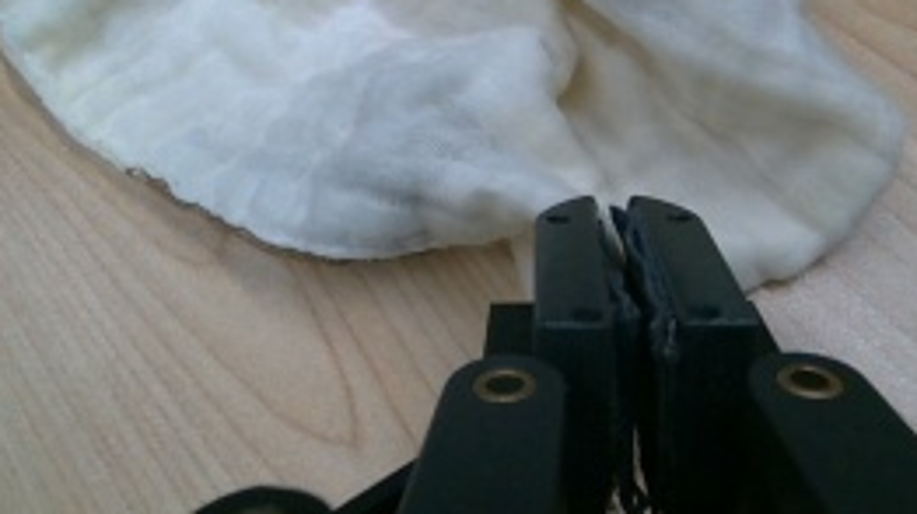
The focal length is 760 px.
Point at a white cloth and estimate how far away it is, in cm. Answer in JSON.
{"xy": [397, 8], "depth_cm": 13.0}
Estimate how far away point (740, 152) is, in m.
0.11
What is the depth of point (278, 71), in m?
0.12
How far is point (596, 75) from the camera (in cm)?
12.0
